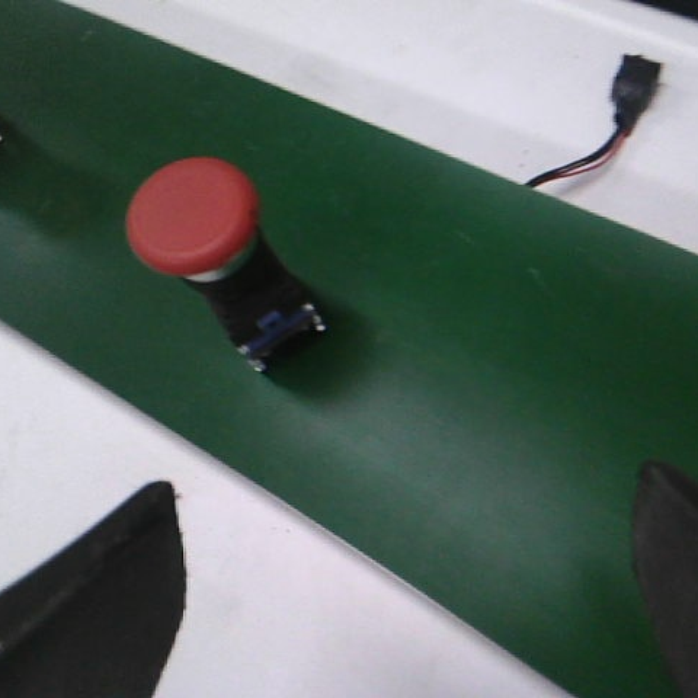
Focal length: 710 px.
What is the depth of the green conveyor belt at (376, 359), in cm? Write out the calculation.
Physical size ≈ 14.6 cm
Edges: (312, 516), (457, 161)
Apparent size = √((457 − 312)² + (516 − 161)²) = 383 px
Distance = focal length × physical size / apparent size = 710 × 14.6 / 383 = 27.1 cm
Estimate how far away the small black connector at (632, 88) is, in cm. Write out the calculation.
Physical size ≈ 3.7 cm
Edges: (618, 127), (644, 59)
Apparent size = √((644 − 618)² + (127 − 59)²) = 73 px
Distance = focal length × physical size / apparent size = 710 × 3.7 / 73 = 36.0 cm
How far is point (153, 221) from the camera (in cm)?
19.8
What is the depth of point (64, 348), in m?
0.276
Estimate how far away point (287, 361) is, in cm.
25.9
